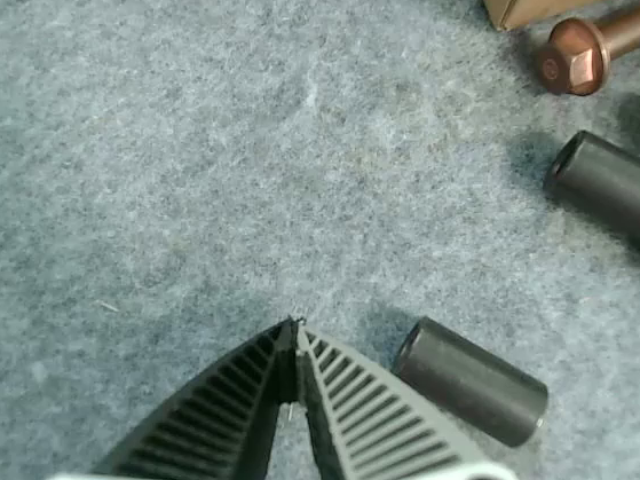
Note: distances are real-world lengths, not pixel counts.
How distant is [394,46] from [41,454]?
14.7 centimetres

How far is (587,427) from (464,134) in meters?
0.08

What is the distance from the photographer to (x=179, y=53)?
152mm

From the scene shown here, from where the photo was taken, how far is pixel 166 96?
150mm

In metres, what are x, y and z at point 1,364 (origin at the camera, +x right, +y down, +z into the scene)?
(-0.087, 0.034, 0.142)

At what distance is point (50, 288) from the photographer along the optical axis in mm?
144

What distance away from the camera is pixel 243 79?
0.490 feet

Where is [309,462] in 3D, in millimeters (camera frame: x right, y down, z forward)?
(-3, 58, 134)

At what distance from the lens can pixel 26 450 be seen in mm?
139

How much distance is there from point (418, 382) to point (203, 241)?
0.07m

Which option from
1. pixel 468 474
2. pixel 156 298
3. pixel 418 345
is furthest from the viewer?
pixel 156 298

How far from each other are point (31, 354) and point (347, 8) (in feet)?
0.43

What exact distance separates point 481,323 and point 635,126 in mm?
69

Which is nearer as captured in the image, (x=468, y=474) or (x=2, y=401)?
(x=468, y=474)

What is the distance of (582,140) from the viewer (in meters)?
0.13

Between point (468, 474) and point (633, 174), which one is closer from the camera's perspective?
point (468, 474)

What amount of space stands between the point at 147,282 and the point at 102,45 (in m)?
0.07

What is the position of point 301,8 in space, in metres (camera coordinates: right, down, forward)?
(-0.005, -0.067, 0.151)

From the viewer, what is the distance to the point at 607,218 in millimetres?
129

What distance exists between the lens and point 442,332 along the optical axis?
125 mm

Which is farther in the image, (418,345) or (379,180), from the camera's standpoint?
(379,180)

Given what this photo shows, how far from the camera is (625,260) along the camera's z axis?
0.449 feet

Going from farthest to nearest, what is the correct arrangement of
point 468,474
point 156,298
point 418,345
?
point 156,298, point 418,345, point 468,474
